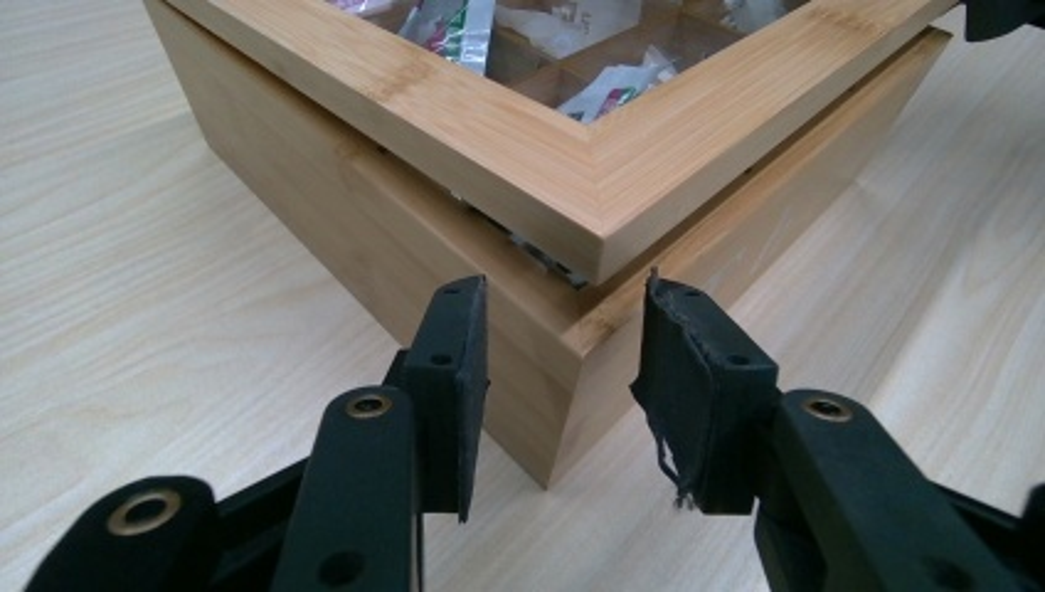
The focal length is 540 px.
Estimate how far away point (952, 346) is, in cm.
20.6
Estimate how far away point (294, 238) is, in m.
0.22
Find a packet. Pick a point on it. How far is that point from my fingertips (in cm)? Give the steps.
Where the fingertips would meet: at (568, 331), depth ≈ 11.4 cm
Packet: at (447, 25), depth ≈ 18.7 cm
Forward = object depth - fingertip depth = 18.7 - 11.4 = 7.3 cm
Right of the fingertips ≈ -3.6 cm
Down from the fingertips ≈ -10.2 cm
Distance = sqrt(forward^2 + right^2 + down^2) = sqrt(7.3^2 + (-3.6)^2 + (-10.2)^2) = 13.0 cm
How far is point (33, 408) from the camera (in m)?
0.17
